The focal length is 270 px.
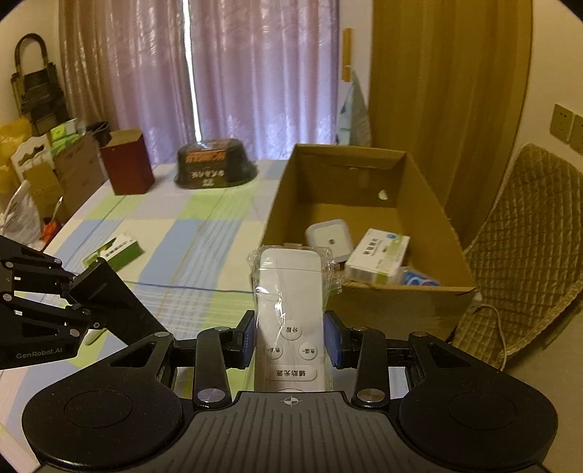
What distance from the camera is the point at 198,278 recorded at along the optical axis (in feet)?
1.32

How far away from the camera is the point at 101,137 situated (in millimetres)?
1377

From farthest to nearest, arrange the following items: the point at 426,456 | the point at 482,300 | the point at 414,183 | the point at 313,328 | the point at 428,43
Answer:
the point at 482,300
the point at 428,43
the point at 414,183
the point at 313,328
the point at 426,456

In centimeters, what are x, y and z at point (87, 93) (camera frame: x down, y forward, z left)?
(-109.4, 124.1, 139.5)

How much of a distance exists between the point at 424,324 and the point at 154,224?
0.51m

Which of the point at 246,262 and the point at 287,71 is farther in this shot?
the point at 287,71

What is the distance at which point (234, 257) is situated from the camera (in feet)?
1.43

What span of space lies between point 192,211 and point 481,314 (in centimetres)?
82.6

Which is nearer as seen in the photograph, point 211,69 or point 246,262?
point 246,262

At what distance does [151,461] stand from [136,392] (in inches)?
0.84

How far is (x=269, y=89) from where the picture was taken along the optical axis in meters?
1.29

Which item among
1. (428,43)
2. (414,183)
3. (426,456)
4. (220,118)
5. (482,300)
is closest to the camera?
(426,456)

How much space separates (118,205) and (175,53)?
3.689ft

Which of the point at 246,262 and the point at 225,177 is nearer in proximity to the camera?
the point at 246,262

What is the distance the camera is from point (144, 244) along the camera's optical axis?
18.30 inches

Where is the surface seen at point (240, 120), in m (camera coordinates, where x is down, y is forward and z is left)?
(-0.752, 1.415, 0.285)

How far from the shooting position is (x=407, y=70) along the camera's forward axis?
51.7cm

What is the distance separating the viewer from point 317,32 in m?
1.03

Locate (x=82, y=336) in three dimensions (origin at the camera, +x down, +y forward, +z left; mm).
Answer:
(53, 129, 131)

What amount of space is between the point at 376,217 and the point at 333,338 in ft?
1.44

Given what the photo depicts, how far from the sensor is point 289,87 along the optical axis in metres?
1.26

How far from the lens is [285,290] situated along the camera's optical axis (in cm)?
14.6

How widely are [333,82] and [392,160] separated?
102.4 cm
